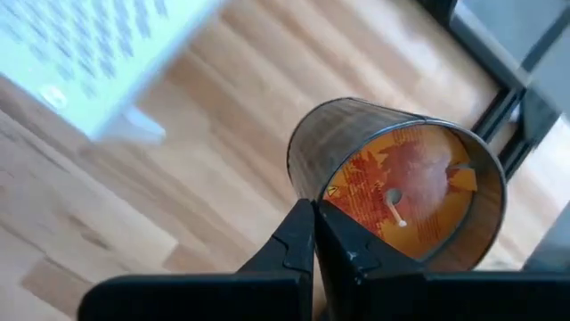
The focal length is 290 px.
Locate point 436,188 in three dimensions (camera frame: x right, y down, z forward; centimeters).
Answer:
(6.7, 1.3, 13.3)

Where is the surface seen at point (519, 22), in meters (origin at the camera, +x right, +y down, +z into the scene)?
(0.304, -0.183, 0.379)

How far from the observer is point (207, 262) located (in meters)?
0.336

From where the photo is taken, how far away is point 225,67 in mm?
336

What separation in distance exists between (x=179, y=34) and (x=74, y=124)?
0.083m

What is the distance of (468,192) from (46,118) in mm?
387

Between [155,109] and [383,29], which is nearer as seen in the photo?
[155,109]

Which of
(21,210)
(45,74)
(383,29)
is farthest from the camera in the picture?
(383,29)

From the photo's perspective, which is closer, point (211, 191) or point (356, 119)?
point (356, 119)

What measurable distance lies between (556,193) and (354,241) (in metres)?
0.493

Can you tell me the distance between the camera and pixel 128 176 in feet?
1.047

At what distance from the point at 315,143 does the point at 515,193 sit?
0.406 m

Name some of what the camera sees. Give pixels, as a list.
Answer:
- glass jar candle (398, 182)

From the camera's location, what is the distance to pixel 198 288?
0.034m

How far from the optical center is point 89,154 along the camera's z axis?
12.27 inches

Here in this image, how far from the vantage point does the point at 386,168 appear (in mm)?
130

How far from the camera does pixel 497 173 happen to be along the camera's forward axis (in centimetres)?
11.8

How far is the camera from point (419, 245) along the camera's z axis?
0.136 m
